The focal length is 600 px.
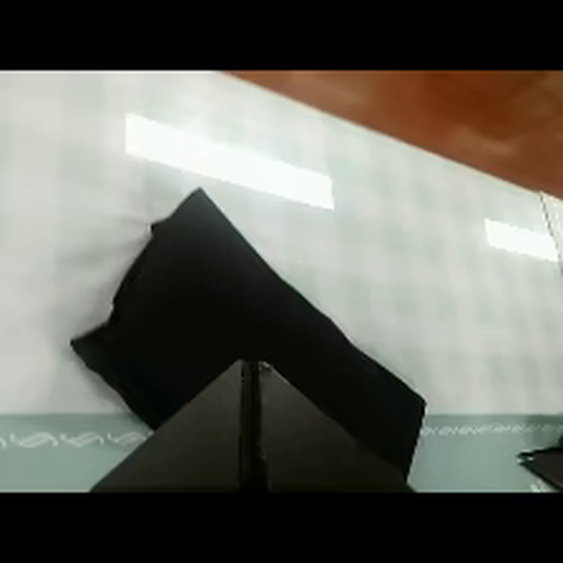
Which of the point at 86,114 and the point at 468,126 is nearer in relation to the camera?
the point at 86,114

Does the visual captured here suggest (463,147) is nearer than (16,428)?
No

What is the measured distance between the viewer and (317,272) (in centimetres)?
63.0

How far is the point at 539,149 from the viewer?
2.840ft

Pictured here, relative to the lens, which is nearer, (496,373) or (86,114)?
(86,114)

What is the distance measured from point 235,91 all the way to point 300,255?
0.627ft

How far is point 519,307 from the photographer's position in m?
0.836

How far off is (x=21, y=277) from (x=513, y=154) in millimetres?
709

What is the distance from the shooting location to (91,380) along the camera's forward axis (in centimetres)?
45.2

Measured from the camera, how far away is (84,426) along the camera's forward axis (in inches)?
17.20

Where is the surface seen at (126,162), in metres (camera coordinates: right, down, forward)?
(-0.120, -0.115, 0.536)

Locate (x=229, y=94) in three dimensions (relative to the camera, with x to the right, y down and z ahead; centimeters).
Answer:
(-3.4, -20.9, 64.1)

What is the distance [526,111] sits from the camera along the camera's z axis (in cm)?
77.7

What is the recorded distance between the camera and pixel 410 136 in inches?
31.26

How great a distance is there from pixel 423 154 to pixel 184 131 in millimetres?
378

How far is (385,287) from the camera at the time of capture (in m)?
0.685

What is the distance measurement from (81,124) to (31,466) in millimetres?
286

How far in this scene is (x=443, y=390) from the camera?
0.684 metres

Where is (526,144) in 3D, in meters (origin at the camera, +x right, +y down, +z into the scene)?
(0.371, -0.207, 0.849)

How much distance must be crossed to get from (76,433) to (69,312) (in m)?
0.091

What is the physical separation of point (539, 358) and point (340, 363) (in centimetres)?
37.6
